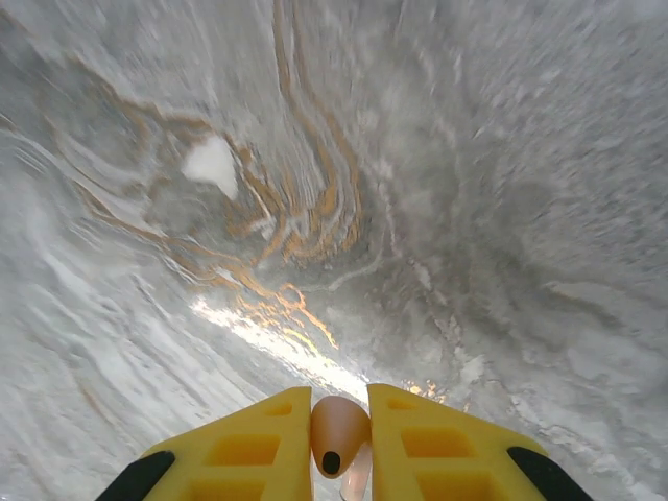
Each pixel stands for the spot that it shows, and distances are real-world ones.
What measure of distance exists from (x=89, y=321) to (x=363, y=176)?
124mm

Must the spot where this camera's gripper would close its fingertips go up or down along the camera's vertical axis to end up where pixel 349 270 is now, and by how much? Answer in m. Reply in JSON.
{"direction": "up", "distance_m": 0.029}

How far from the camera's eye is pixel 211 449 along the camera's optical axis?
0.07 meters

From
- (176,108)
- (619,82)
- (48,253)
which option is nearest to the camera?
(619,82)

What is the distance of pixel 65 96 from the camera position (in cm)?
14.7

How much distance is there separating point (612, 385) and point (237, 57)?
14.7 centimetres

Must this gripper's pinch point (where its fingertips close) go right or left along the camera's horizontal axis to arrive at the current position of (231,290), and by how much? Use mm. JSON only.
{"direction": "left", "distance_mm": 37}

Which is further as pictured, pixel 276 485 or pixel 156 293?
pixel 156 293

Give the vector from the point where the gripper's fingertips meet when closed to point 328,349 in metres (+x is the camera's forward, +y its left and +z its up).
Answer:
(0.041, 0.003, 0.003)

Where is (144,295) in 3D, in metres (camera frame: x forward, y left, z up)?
(0.151, 0.071, -0.017)

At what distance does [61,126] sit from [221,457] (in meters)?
0.14

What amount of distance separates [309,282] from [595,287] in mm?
82

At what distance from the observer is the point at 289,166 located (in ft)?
0.42

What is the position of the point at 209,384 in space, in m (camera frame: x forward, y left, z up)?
(0.149, 0.046, -0.049)

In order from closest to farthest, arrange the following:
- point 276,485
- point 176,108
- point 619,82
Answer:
point 276,485, point 619,82, point 176,108

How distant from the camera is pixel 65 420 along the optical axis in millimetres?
173

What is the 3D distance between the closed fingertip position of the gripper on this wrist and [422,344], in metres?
0.04

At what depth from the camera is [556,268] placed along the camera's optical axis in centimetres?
11.2

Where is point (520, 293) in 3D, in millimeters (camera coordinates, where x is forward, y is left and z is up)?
(115, -53, -12)

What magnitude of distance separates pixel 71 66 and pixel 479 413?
182 mm

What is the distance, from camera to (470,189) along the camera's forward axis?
11.5 cm

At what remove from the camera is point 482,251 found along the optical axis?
116mm

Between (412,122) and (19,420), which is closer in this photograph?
(412,122)

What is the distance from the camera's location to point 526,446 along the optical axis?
0.06 m

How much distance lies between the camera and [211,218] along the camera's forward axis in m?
0.14

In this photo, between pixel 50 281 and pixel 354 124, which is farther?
pixel 50 281

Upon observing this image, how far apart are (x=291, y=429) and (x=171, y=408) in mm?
106
